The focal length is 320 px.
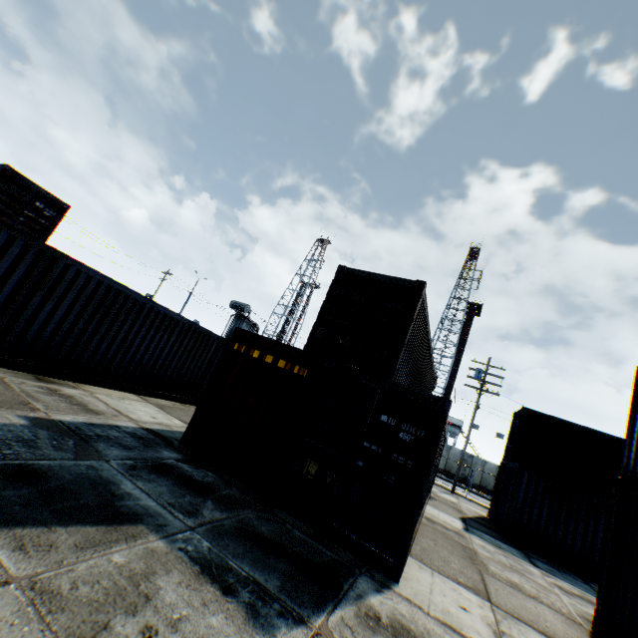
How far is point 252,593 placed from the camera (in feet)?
11.1

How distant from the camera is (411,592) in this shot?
4.90 meters

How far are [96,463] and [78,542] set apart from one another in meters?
2.01

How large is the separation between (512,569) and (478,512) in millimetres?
9910

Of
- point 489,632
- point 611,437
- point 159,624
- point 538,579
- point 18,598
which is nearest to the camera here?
point 18,598

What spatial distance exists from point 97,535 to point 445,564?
6.81m

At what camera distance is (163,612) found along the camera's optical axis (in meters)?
2.68

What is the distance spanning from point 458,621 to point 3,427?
7205 millimetres

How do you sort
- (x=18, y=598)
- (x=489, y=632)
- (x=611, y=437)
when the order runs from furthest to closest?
(x=611, y=437)
(x=489, y=632)
(x=18, y=598)

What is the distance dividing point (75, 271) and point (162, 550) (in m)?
7.64

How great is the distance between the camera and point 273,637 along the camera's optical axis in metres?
2.91

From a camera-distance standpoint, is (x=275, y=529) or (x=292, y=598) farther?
(x=275, y=529)

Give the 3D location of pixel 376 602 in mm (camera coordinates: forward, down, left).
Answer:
(4211, 3744, -757)

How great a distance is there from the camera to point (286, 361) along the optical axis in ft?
23.8

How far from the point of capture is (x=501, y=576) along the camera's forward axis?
7.67 metres

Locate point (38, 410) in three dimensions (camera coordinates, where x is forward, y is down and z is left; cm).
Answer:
(584, 167, 514)

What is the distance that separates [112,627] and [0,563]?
104 centimetres

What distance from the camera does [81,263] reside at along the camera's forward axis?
831 cm

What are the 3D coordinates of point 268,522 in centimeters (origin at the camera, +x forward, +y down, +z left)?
(523, 334, 82)

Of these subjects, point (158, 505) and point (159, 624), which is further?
point (158, 505)

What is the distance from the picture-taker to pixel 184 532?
3955mm

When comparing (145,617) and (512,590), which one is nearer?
(145,617)

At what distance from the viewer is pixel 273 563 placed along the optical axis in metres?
4.10
